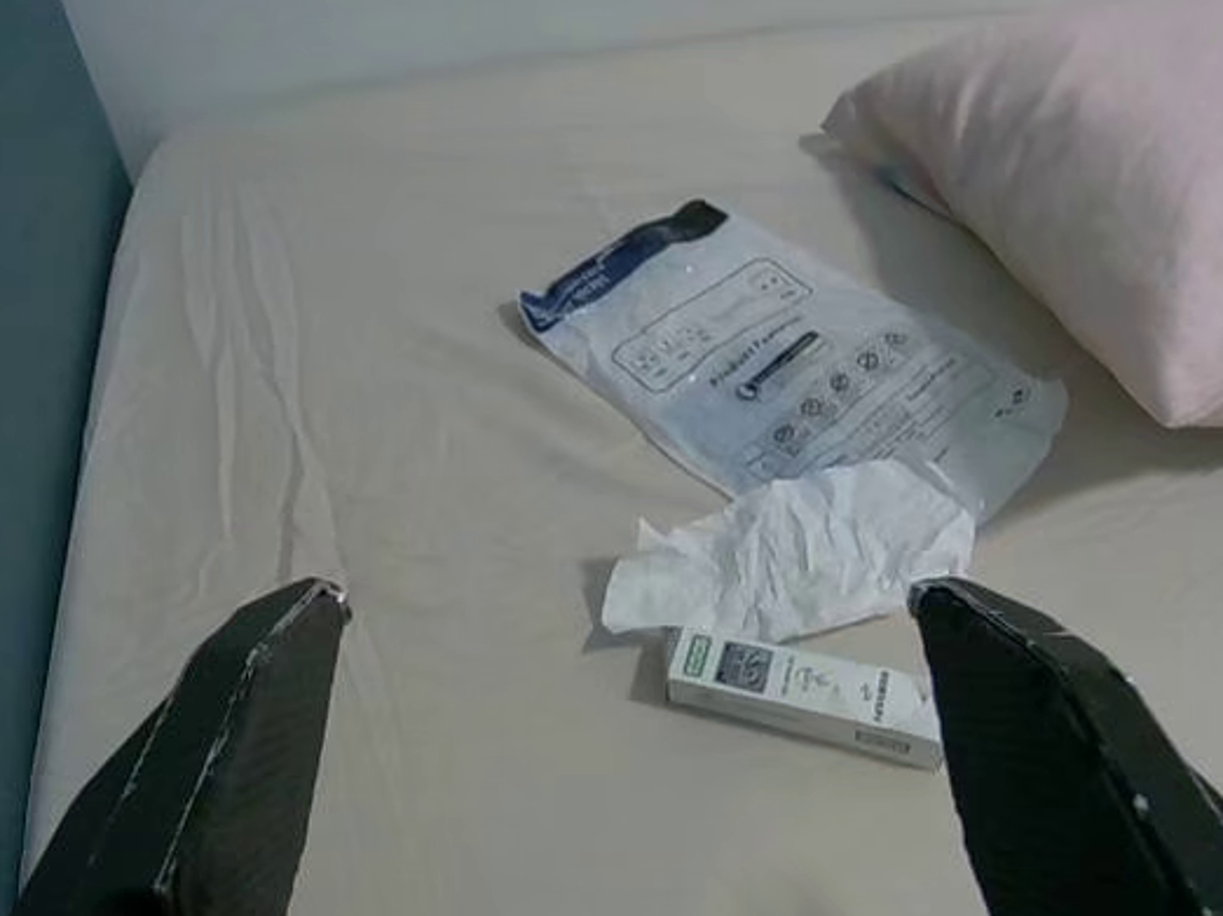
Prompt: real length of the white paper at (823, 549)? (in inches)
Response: The longest measurement of the white paper at (823, 549) is around 7.9 inches.

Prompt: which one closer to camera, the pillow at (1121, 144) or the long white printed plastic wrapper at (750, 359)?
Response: Of the pillow at (1121, 144) and the long white printed plastic wrapper at (750, 359), the lower depth value goes to the pillow.

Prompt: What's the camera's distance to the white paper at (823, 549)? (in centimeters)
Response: Seen from the camera, the white paper at (823, 549) lies at a depth of 51.5 centimeters.

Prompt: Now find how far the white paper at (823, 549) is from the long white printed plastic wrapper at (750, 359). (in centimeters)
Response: A straight line from the long white printed plastic wrapper at (750, 359) to the white paper at (823, 549) would be 15.8 centimeters long.

